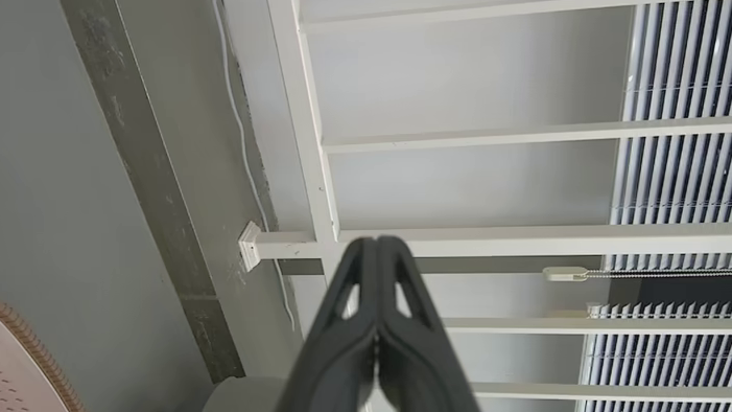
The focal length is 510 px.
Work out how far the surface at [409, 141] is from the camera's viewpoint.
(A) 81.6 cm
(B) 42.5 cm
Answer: (A)
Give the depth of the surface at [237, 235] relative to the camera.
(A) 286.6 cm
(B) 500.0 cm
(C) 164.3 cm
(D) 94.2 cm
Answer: (D)
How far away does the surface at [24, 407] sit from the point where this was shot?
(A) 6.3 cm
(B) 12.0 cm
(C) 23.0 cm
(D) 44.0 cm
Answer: (D)
